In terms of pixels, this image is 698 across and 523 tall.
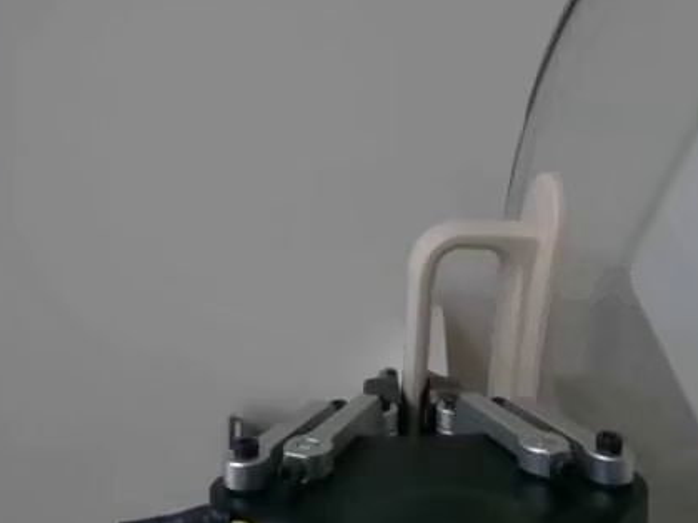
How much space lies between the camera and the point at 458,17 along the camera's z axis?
0.487m

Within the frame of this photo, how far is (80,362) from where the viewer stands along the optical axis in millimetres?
787

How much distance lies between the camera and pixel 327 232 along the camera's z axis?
654 mm

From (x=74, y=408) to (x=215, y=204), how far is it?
0.427 m

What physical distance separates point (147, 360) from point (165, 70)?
0.411 meters

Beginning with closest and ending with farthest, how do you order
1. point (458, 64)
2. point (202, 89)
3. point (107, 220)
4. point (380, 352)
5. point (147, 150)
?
1. point (458, 64)
2. point (202, 89)
3. point (147, 150)
4. point (107, 220)
5. point (380, 352)

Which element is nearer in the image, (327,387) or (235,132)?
(235,132)

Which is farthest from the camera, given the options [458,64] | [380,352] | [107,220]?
[380,352]

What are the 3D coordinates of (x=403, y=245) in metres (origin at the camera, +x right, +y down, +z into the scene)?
(0.067, -0.019, 0.654)

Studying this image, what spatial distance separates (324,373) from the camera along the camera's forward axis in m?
0.801

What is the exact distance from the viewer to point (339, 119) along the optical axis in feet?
1.846

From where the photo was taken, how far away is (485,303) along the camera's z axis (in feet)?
2.267

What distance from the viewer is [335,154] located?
1.929 ft

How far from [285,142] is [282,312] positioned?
24.9cm

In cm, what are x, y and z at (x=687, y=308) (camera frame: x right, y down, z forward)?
(31.1, 4.4, 48.2)

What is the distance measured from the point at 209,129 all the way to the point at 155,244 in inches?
7.11

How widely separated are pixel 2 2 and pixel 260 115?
250mm

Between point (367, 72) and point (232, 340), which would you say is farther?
point (232, 340)

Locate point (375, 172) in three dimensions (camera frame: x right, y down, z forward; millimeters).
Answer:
(30, -97, 597)

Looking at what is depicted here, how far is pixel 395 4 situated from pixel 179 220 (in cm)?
35.3

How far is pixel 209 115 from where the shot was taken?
57.6cm

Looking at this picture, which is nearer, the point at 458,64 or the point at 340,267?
the point at 458,64

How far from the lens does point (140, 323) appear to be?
0.756m
